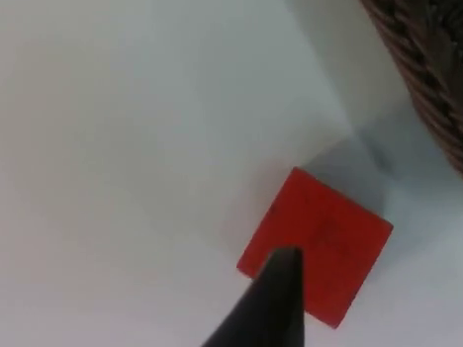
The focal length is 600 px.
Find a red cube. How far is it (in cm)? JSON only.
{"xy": [340, 237], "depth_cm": 25.1}
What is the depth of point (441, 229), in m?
0.299
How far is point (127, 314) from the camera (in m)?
0.295
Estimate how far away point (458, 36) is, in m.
0.294
